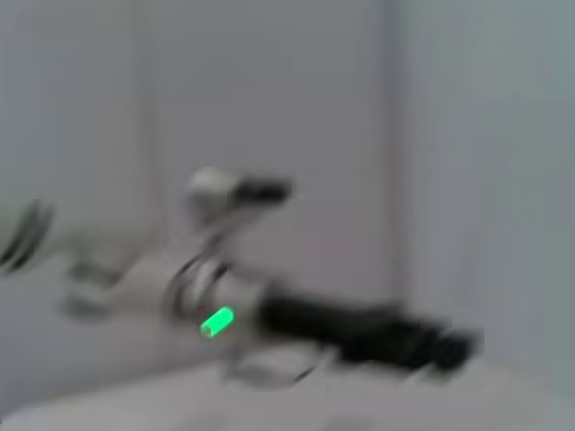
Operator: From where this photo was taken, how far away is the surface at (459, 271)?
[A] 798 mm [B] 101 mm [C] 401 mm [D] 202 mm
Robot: [A] 798 mm
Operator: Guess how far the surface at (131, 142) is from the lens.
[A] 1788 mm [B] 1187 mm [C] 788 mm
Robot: [C] 788 mm
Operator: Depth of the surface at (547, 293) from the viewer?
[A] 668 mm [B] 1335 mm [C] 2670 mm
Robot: [A] 668 mm
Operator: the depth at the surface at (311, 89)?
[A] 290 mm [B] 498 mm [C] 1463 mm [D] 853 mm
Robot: [D] 853 mm
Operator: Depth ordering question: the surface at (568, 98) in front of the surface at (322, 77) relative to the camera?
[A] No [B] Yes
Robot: [B] Yes
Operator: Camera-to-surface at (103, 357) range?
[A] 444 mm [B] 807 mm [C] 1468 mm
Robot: [B] 807 mm
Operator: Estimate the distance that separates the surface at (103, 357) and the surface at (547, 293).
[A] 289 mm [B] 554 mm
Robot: [B] 554 mm
